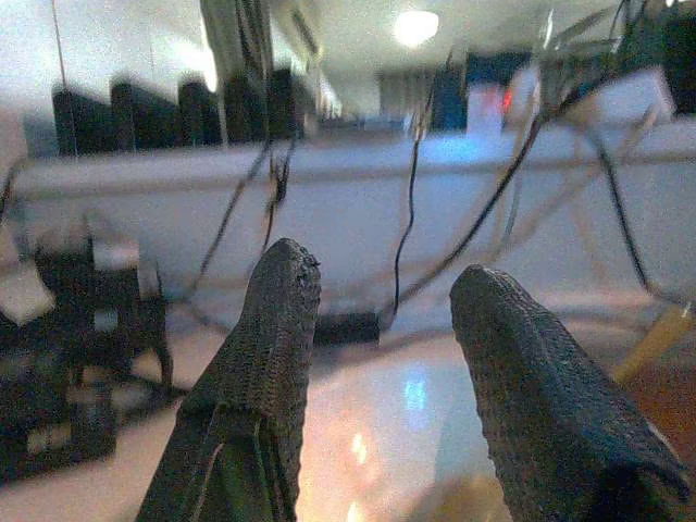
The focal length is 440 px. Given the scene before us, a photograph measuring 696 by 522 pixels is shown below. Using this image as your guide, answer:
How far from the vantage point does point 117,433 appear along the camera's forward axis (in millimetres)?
344

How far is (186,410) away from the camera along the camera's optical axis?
65 millimetres

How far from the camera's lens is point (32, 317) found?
45.8 centimetres

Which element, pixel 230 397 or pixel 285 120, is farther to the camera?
pixel 285 120

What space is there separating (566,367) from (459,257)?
48.1cm

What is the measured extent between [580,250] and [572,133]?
0.452 ft

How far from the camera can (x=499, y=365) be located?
0.253 feet

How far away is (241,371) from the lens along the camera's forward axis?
0.216 ft

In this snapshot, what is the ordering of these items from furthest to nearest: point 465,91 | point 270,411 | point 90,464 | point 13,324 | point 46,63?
point 46,63 → point 465,91 → point 13,324 → point 90,464 → point 270,411

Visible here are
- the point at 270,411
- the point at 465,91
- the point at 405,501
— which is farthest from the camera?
the point at 465,91

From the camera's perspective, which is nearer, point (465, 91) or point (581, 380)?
point (581, 380)

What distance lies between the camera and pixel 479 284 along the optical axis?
0.309 ft

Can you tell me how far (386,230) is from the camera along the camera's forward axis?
543mm

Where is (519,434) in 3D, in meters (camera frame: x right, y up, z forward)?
(0.026, -0.027, 0.069)

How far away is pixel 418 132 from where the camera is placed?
0.508 m

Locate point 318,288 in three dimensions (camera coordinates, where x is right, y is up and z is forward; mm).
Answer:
(-8, -6, 103)

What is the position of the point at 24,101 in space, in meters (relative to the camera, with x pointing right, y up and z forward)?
(-0.479, 0.235, 0.638)

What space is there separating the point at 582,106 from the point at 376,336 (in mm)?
350

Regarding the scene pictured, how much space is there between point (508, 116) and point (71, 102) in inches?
23.52

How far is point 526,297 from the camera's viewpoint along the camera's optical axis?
0.083 metres

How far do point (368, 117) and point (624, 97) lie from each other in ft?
0.895

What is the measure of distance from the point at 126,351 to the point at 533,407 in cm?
51.6

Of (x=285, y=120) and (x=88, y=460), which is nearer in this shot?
(x=88, y=460)
